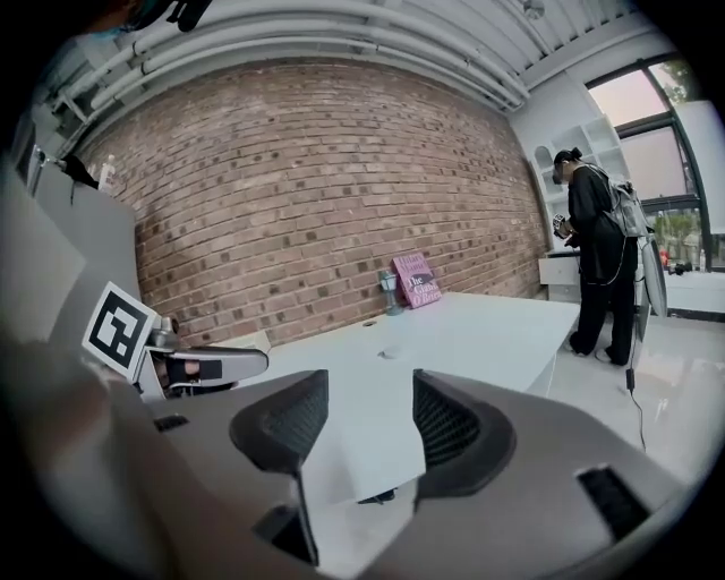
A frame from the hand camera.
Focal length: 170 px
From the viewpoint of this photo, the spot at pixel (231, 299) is 576mm away.
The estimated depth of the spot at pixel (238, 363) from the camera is 146mm.
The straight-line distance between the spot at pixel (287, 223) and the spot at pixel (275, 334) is 454mm.
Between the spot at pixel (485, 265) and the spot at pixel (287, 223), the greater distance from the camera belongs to the spot at pixel (485, 265).
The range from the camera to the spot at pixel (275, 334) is 636mm.
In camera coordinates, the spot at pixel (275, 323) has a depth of 635mm.
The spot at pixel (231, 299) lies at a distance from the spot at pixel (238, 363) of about 590mm.
